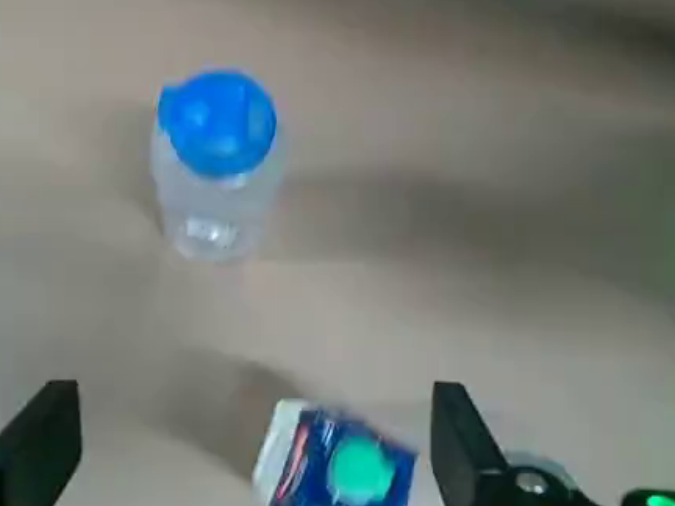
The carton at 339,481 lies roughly 0.23 metres from the fingertips.
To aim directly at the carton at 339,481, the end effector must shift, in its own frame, down.
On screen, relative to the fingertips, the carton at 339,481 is lower.
